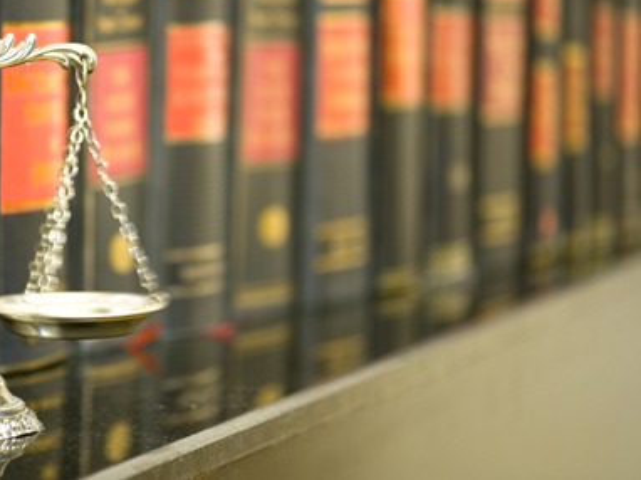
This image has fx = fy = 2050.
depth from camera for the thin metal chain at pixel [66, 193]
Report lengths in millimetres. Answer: approx. 1026 mm
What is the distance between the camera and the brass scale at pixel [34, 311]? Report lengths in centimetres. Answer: approx. 101.7 cm
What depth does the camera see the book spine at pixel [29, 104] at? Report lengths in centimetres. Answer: approx. 116.1 cm
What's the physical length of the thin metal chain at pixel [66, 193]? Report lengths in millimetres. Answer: approx. 107 mm
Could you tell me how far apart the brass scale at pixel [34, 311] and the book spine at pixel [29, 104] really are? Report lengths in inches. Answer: approx. 7.1 in
